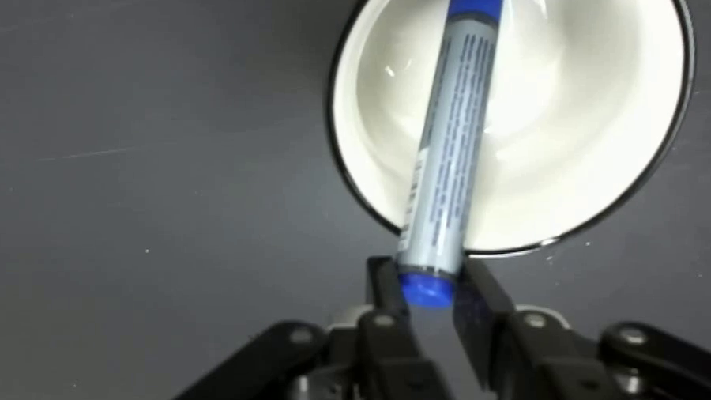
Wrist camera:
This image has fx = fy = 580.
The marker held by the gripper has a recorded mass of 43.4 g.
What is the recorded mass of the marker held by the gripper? The recorded mass of the marker is 43.4 g.
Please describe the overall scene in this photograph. A black robotic gripper holds a grey marker with blue ends above a white bowl with a dark rim. The bowl rests on a plain dark grey surface that bears a few faint scratches and specks.
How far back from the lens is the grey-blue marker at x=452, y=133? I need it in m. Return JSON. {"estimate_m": 0.164}
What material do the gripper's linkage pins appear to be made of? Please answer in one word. Metal
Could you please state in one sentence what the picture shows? The picture shows a gripper holding a grey and blue marker over a white, dark-rimmed bowl on a dark grey surface.
